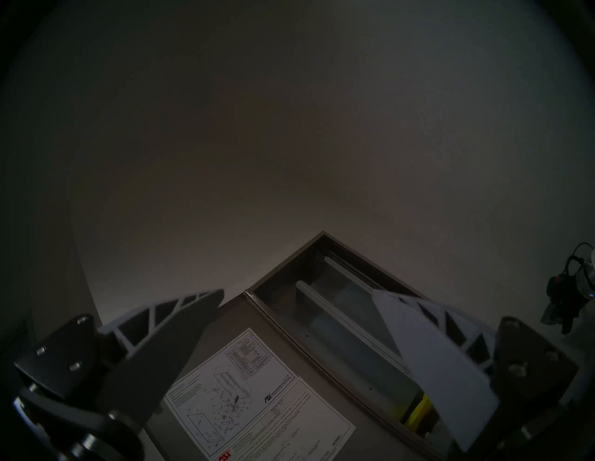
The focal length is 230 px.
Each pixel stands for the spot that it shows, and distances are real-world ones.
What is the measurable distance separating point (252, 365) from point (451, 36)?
83.7 centimetres

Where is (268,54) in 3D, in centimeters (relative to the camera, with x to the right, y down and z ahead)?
(-9.7, -61.4, 71.2)

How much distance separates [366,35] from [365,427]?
2.904ft

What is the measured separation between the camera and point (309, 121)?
2.490ft

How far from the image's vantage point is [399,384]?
0.470 meters

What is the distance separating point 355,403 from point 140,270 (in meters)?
0.593

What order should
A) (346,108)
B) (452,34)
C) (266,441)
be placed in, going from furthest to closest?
(346,108)
(452,34)
(266,441)

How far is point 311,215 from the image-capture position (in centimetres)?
79.1

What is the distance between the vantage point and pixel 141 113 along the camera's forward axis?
848 mm

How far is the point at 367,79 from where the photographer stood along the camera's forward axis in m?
0.585

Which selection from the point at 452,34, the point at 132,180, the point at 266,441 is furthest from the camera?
the point at 132,180

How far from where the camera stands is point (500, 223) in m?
0.555

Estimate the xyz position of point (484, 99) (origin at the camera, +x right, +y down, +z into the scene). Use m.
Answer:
(0.444, -0.314, 0.440)

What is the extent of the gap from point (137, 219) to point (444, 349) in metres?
0.857

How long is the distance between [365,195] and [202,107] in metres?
0.878

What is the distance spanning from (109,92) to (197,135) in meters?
0.435

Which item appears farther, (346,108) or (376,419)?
(346,108)

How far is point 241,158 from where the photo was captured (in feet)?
3.373

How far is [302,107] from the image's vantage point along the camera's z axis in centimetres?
74.8

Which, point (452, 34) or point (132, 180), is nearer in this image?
point (452, 34)

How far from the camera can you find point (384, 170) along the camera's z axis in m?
0.693

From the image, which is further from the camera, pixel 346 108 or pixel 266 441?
pixel 346 108

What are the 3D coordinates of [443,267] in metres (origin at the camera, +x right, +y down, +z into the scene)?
(0.458, 0.111, 0.668)
